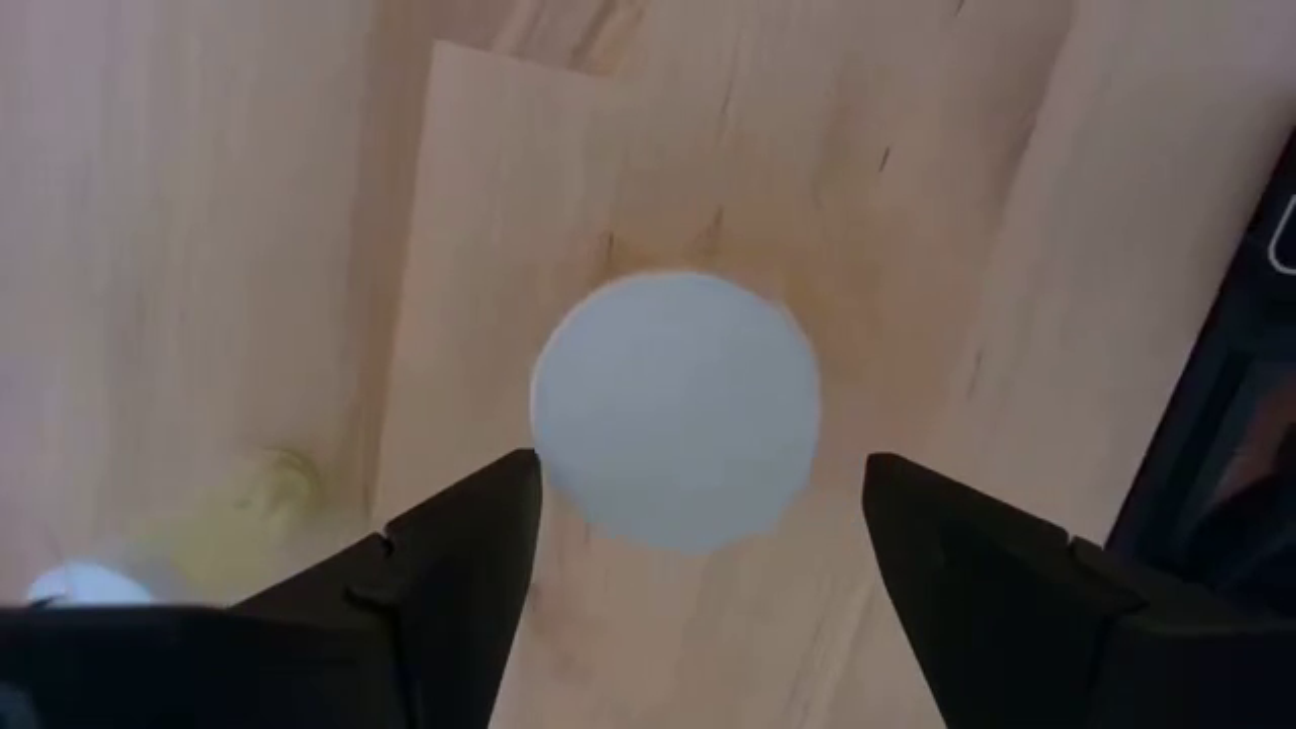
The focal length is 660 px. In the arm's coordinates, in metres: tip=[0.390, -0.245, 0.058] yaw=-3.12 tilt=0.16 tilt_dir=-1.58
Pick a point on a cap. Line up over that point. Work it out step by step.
Cap: at (681, 412)
Where the gripper would land: (713, 485)
Gap right in the picture ≈ -0.006 m
Gap up in the picture ≈ 0.014 m
Picture right, in the arm's axes = (cos(yaw), sin(yaw)) = (cos(-3.12), sin(-3.12)) = (-1.000, -0.022)
Picture up, in the arm's axes = (-sin(yaw), cos(yaw)) = (0.022, -1.000)
Move = gap right * picture right + gap up * picture up = -0.006 * (-1.000, -0.022) + 0.014 * (0.022, -1.000) = (0.006, -0.014) m
Goal = tip + move = (0.390, -0.245) + (0.006, -0.014) = (0.396, -0.259) m
Length of the move = sqrt(0.006^2 + (-0.014)^2) = 0.015 m
Lined up before the move (within 0.02 m)? 0.015 < 0.02, so yes
